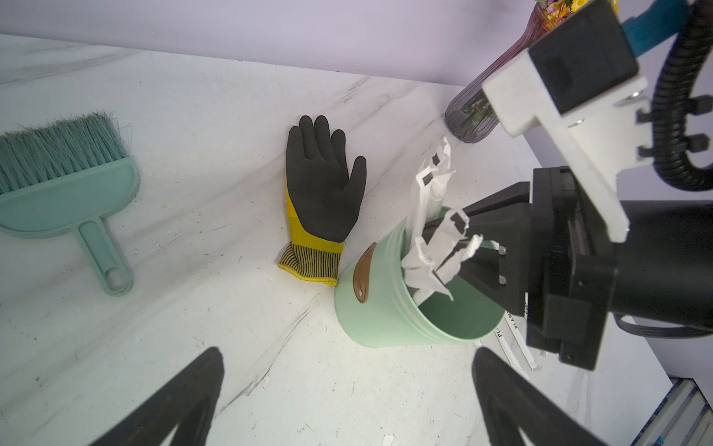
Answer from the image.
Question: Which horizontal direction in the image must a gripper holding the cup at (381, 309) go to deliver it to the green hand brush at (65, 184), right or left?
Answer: left

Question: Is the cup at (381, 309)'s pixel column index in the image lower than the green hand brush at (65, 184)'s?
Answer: no

